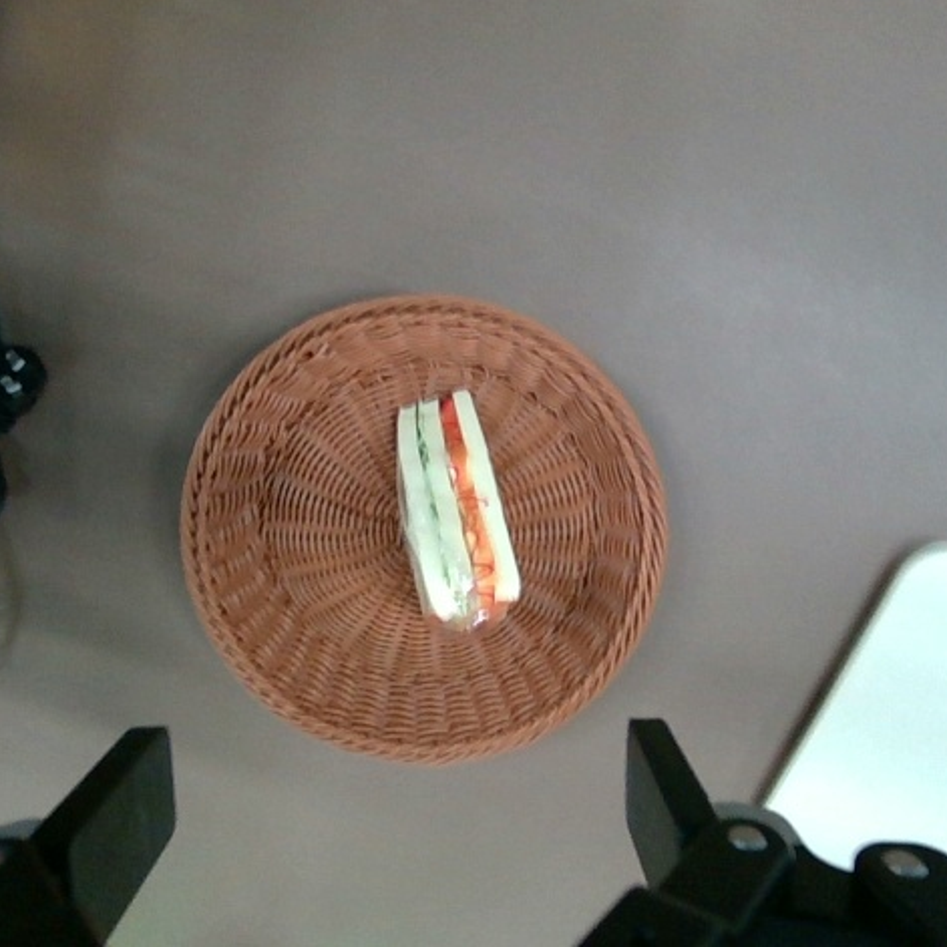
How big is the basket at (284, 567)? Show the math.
Actual size ≈ 29.1 cm
Edges: (187, 469), (657, 587)
Size in the image = sqrt((657 - 187)^2 + (587 - 469)^2) = 485 px
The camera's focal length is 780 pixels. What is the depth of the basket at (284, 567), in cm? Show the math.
Distance from the camera = focal length * actual size / size in the image = 780 * 29.1 / 485 = 46.8 cm
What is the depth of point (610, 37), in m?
0.461
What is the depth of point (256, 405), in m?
0.463
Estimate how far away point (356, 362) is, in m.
0.479
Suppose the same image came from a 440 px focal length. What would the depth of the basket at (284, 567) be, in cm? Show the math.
Distance from the camera = focal length * actual size / size in the image = 440 * 29.1 / 485 = 26.4 cm
